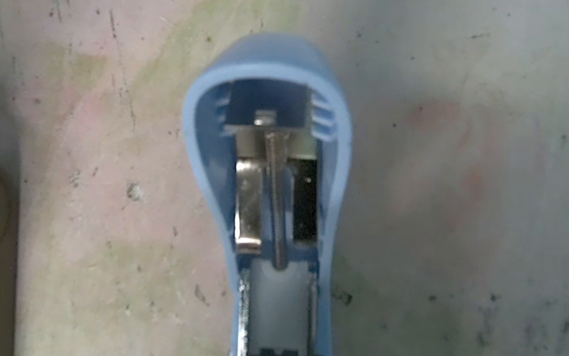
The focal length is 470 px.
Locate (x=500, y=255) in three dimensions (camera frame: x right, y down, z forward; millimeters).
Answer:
(53, 17, 120)

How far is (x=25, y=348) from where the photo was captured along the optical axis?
0.436ft

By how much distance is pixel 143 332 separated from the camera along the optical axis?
130 mm

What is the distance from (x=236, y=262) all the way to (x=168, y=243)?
0.040 m

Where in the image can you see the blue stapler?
(267,185)

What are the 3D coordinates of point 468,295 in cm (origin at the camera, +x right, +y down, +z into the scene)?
(4.5, 2.6, 12.1)

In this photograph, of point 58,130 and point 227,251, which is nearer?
point 227,251

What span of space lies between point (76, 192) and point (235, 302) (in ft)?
0.206

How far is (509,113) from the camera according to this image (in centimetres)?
11.9

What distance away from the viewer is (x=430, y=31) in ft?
0.394

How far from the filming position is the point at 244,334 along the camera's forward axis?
0.313ft

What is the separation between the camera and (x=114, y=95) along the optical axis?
129 millimetres

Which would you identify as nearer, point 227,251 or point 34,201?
point 227,251

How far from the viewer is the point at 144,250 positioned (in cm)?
12.9

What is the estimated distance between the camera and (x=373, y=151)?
12.3 centimetres

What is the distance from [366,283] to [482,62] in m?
0.060

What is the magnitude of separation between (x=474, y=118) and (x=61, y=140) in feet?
0.367
